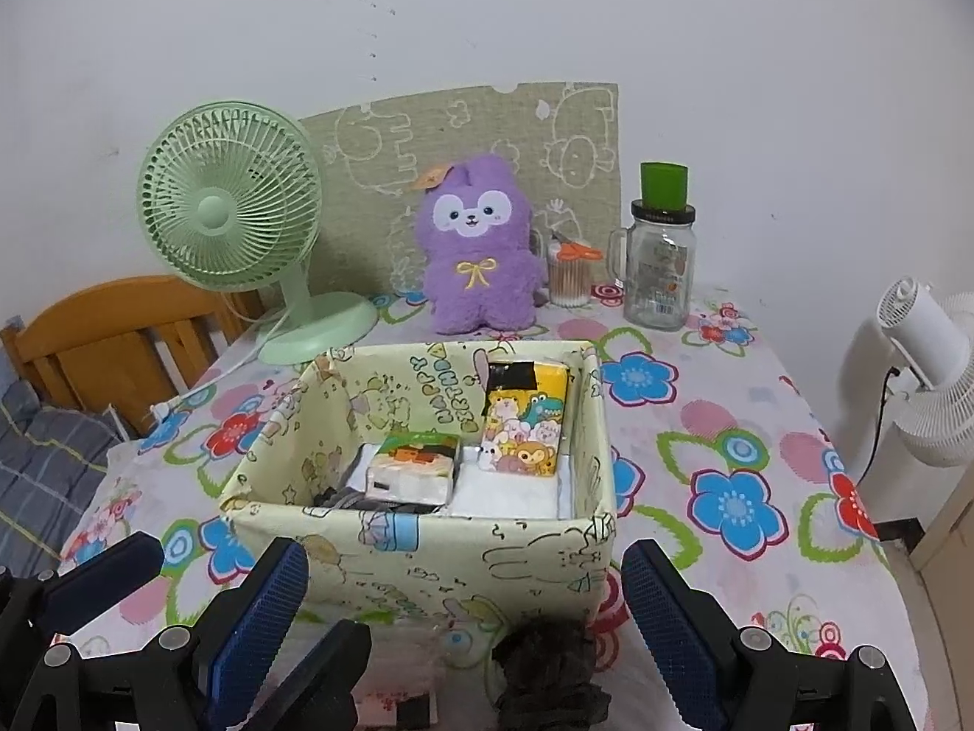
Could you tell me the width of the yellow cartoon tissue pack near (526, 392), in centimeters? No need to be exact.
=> 5 cm
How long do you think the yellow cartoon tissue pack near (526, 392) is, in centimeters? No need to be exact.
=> 7 cm
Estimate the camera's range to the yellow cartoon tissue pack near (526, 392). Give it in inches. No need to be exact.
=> 11 in
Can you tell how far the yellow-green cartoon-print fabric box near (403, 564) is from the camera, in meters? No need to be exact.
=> 0.21 m
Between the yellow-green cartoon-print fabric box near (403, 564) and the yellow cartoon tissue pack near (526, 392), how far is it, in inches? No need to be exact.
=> 5 in
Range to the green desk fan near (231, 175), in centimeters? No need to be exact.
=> 34 cm
